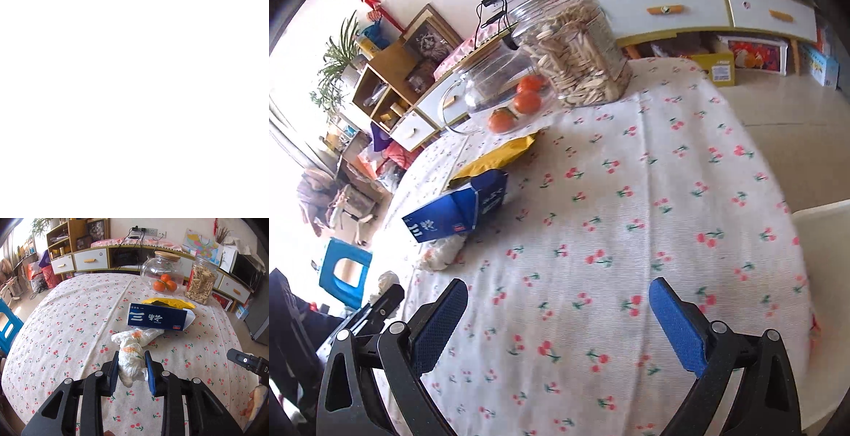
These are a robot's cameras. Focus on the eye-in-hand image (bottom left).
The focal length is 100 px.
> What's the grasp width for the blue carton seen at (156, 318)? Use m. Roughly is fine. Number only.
0.04
